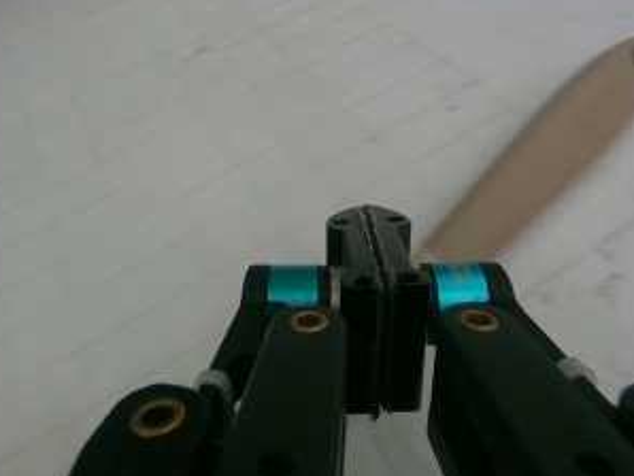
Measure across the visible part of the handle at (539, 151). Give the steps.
Real size ≈ 2.4 cm
Endpoints: (519, 133), (572, 182)
Size in the image = √((572 − 519)² + (182 − 133)²) = 72 px
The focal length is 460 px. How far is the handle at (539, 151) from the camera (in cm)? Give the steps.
Depth = focal length × real size ÷ size in the image = 460 × 2.4 ÷ 72 = 15.3 cm
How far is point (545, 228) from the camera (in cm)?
13.7
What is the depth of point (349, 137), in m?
0.174
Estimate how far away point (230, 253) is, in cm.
15.0
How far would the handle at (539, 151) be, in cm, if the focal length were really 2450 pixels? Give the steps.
Depth = focal length × real size ÷ size in the image = 2450 × 2.4 ÷ 72 = 81.7 cm
